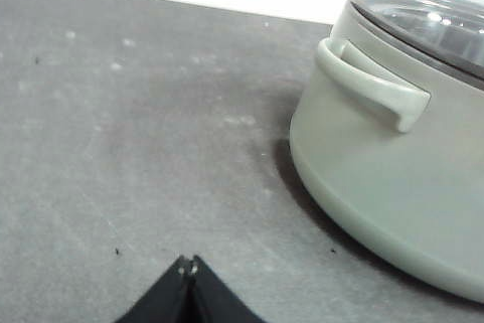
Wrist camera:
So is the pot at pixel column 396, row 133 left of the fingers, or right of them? right
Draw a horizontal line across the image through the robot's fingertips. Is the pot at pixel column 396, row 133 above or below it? above
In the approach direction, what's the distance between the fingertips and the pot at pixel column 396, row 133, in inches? approximately 5.2 in
